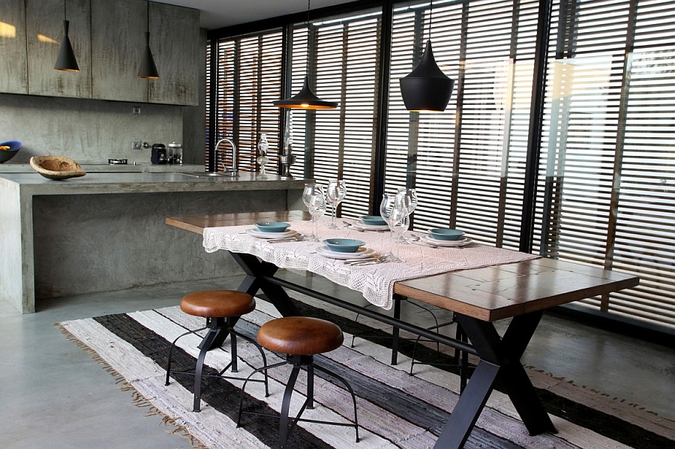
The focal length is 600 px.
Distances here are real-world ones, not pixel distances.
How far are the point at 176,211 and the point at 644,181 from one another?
364cm

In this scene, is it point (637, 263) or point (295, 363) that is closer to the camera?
point (295, 363)

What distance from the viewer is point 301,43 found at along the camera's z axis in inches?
262

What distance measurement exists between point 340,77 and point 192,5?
1.97m

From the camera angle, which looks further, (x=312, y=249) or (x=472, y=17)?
(x=472, y=17)

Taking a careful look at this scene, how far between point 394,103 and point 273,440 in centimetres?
385

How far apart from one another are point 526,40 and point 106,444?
399cm

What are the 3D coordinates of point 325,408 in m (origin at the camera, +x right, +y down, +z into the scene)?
(-0.05, 0.86, 2.80)

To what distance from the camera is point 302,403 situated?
2850 mm

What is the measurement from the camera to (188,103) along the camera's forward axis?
23.6 feet

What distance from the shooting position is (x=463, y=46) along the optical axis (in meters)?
5.08

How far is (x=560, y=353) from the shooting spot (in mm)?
3801

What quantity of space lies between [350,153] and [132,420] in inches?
155

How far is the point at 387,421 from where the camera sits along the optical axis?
2.71 metres

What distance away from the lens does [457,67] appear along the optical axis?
16.8 feet

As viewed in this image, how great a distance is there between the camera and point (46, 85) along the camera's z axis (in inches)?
244

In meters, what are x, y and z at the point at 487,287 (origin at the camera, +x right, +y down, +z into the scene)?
(0.55, 0.23, 2.20)

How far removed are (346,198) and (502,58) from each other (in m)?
2.16

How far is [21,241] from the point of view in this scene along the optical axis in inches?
160

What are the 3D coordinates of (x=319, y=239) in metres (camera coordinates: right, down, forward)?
(-0.09, 0.07, 2.97)

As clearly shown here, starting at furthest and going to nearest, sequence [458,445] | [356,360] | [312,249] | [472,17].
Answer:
1. [472,17]
2. [356,360]
3. [312,249]
4. [458,445]

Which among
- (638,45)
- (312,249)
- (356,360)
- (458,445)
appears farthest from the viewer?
(638,45)

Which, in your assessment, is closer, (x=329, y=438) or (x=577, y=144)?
(x=329, y=438)
